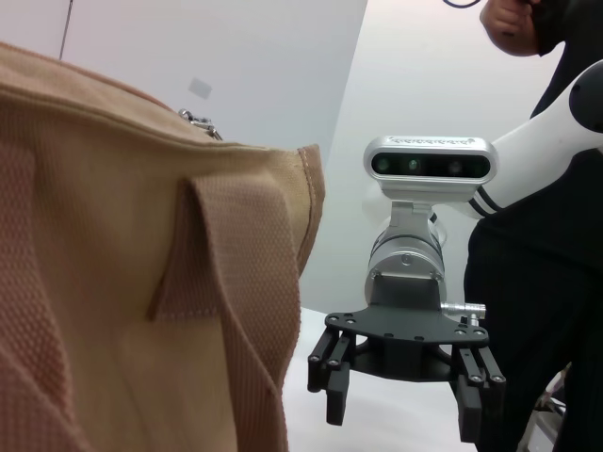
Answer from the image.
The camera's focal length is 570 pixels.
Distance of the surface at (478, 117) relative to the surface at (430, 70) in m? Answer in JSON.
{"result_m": 0.18}
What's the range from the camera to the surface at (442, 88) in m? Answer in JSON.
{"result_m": 1.56}
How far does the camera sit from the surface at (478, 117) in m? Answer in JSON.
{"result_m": 1.57}
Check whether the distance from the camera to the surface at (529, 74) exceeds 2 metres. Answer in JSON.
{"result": false}
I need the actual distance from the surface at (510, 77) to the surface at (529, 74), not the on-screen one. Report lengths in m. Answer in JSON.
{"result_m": 0.05}
